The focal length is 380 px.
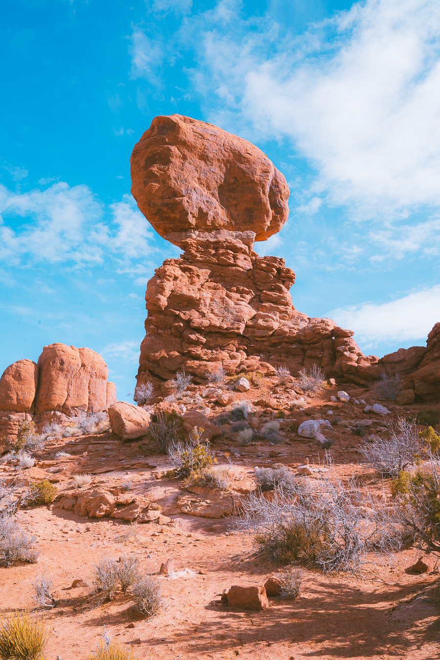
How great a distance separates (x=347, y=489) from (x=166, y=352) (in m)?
11.9

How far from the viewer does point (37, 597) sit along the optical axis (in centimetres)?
445

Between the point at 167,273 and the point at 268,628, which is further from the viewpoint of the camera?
the point at 167,273

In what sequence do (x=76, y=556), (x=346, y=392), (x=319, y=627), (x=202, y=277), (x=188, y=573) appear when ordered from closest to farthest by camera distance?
1. (x=319, y=627)
2. (x=188, y=573)
3. (x=76, y=556)
4. (x=346, y=392)
5. (x=202, y=277)

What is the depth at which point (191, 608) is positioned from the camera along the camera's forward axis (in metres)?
4.14

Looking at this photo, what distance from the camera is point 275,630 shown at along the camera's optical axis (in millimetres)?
3592

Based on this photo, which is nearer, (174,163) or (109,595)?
(109,595)

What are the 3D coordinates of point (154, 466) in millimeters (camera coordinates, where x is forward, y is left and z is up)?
(10070, 1723, -3602)

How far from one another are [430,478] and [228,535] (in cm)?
375

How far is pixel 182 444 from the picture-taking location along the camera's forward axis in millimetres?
10406

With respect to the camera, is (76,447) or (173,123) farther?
(173,123)

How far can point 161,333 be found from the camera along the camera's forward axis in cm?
1856

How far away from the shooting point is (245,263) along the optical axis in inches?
823

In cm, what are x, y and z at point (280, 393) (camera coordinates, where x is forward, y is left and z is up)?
(1560, -249, -258)

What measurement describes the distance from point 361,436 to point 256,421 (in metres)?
3.35

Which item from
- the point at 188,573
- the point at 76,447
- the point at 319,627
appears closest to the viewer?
the point at 319,627

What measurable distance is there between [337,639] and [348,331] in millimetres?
16035

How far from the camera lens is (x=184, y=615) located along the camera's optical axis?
3.99m

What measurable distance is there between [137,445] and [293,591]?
841 cm

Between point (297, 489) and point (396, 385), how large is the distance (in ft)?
34.5

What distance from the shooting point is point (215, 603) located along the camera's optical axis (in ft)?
13.9

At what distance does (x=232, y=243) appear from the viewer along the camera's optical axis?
20.9 meters

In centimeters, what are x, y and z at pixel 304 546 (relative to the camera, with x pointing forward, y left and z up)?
(507, -112, -288)
